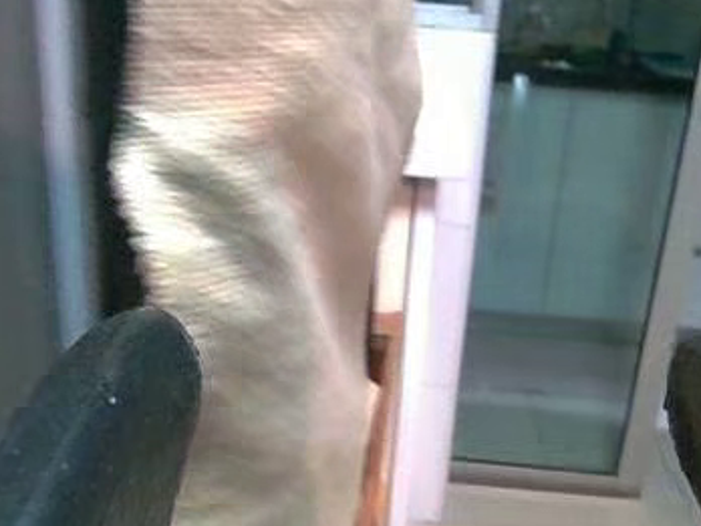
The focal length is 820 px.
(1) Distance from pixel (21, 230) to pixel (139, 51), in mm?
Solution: About 46 mm
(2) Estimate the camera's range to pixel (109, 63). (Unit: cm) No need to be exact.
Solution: About 16 cm
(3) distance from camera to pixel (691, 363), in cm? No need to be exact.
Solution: About 9 cm
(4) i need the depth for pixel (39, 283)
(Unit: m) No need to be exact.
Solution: About 0.18 m
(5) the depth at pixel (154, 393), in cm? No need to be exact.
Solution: About 8 cm
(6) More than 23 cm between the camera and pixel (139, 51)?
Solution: No
